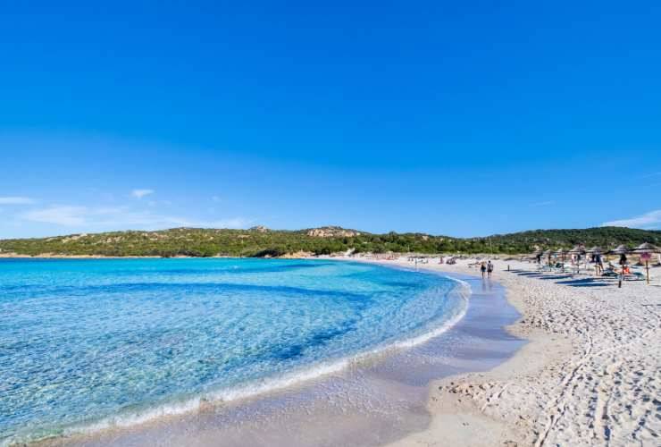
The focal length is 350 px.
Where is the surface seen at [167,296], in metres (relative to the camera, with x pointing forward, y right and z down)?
(20.09, -9.47, 4.23)

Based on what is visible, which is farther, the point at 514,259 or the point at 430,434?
the point at 514,259

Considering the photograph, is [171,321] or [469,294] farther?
[469,294]

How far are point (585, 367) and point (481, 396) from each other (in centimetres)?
242

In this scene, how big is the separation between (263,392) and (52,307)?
15.3 m

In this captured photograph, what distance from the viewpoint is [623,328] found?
8.90 m

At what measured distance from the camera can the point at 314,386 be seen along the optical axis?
6.04 meters

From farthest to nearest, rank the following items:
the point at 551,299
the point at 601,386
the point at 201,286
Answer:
the point at 201,286
the point at 551,299
the point at 601,386

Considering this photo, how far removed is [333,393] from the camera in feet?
18.5

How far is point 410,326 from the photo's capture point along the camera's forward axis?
10.7 meters

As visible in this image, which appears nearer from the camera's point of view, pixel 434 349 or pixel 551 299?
pixel 434 349

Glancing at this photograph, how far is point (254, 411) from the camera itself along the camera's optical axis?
509 cm

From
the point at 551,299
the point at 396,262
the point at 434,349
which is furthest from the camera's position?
the point at 396,262

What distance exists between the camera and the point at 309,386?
605 cm

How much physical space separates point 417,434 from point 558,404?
2.13 m

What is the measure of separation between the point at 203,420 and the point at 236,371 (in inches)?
86.5

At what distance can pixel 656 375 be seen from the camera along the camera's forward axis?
552 centimetres

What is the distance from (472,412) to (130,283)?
3058 centimetres

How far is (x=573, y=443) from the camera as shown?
3.73 meters

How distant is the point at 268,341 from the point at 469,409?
5.88 m

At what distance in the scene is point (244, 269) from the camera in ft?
158

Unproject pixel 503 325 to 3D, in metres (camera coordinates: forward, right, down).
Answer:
(10.51, 5.25, 3.11)

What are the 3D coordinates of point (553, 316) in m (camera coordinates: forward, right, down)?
(11.31, 7.29, 3.02)
